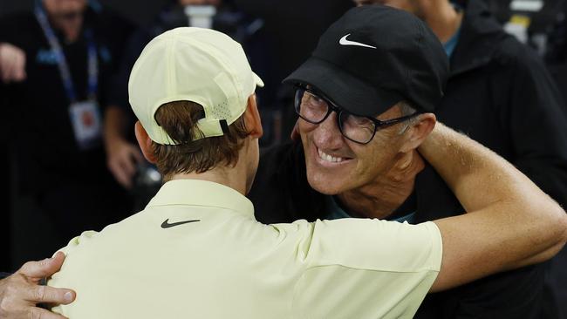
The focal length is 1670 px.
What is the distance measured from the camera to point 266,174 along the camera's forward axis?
360 cm

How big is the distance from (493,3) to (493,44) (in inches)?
116

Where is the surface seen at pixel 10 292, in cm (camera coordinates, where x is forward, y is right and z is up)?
(291, -47, -23)

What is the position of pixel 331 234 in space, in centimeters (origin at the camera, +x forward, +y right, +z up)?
(272, 8, -12)

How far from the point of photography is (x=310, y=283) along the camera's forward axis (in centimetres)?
262

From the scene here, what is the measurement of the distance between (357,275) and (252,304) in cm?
20

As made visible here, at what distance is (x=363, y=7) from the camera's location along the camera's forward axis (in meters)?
3.38

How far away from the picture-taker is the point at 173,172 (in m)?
2.86

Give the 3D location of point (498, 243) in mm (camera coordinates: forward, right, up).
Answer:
(2910, 374, -146)

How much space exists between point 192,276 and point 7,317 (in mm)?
493

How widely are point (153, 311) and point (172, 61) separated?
0.42 metres

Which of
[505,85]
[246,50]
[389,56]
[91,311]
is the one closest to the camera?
[91,311]

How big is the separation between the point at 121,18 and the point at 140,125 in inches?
187

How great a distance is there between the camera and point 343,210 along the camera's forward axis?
3.65 metres

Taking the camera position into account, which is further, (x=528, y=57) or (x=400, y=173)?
(x=528, y=57)

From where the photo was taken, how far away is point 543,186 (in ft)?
14.0

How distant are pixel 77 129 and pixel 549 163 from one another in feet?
10.9

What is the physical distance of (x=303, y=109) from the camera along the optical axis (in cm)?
332

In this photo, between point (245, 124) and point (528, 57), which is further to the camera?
point (528, 57)

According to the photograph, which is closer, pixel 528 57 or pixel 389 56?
pixel 389 56

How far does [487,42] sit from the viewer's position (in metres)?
4.58

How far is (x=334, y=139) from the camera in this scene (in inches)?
129

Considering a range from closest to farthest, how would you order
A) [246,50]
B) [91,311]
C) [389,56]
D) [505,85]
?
1. [91,311]
2. [389,56]
3. [505,85]
4. [246,50]
